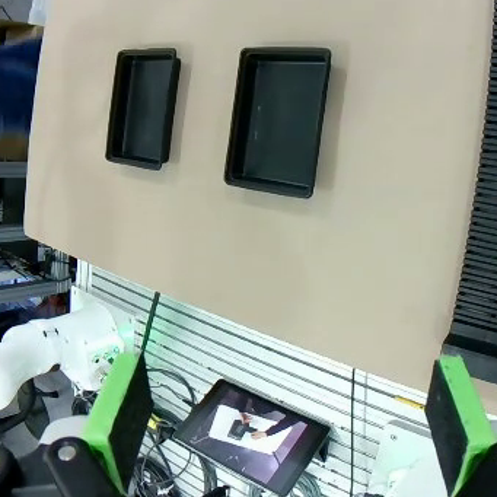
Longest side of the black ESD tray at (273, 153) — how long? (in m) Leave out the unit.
0.191
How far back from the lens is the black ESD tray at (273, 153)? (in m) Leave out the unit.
0.703
